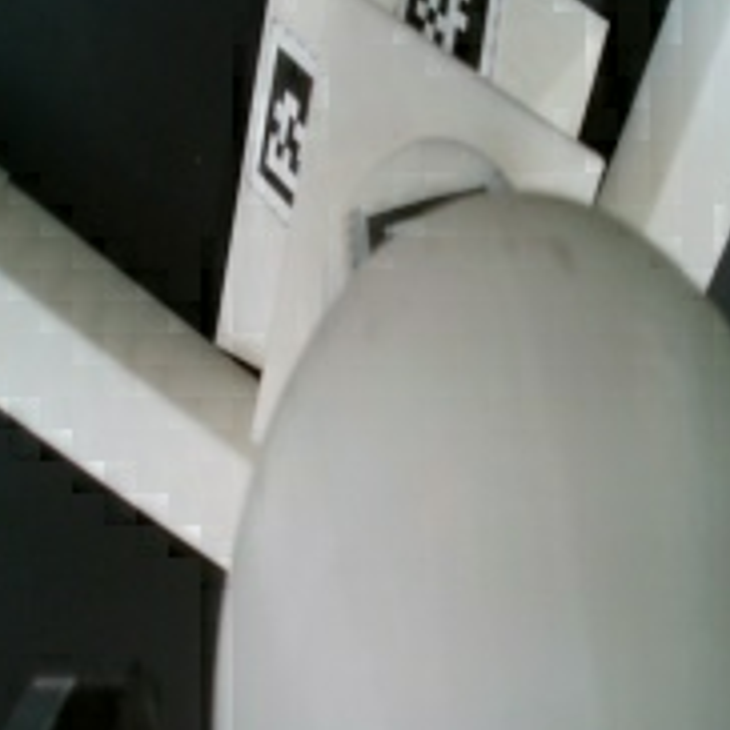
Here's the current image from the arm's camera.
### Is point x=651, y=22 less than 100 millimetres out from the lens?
No

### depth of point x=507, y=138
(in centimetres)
12.2 centimetres from the camera.

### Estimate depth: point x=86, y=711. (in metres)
Its depth is about 0.076 metres.

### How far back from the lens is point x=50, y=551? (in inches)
The camera is 8.3 inches from point x=50, y=551.

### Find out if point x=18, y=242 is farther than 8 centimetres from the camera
Yes

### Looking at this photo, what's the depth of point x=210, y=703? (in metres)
Around 0.226 metres.

